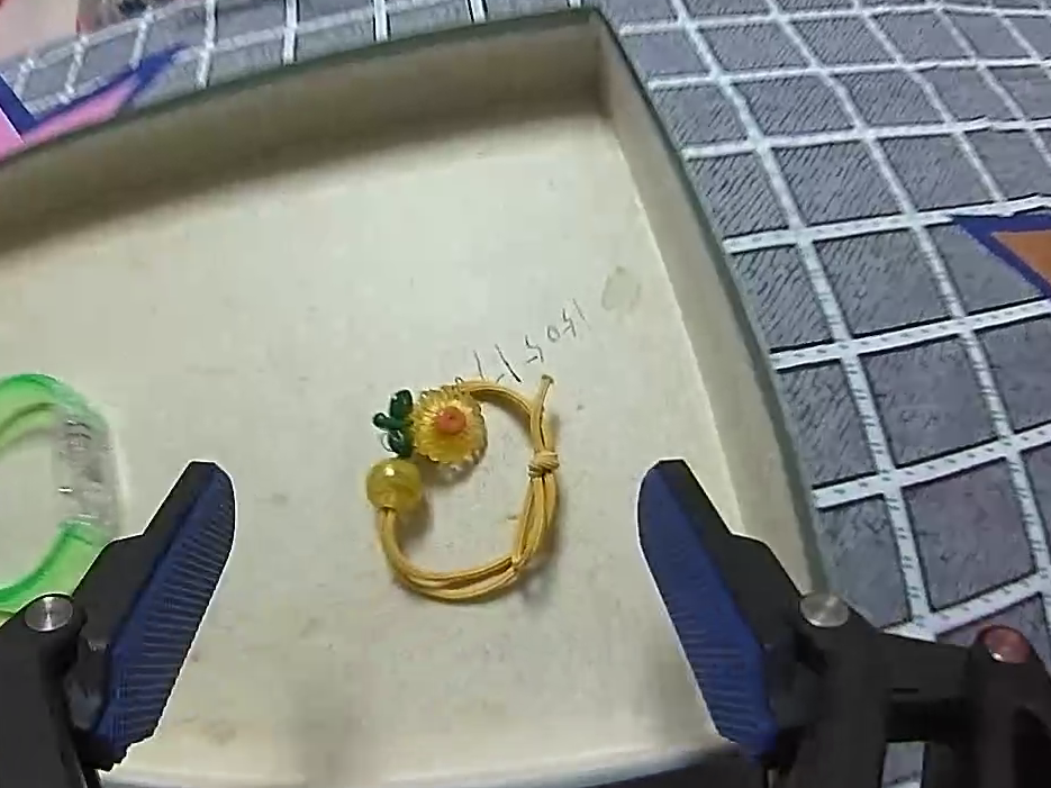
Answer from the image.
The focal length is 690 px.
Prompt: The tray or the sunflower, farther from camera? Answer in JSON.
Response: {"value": "tray"}

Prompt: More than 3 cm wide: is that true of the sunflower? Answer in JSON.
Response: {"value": false}

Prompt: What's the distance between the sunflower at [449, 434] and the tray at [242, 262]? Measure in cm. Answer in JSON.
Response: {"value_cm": 9.6}

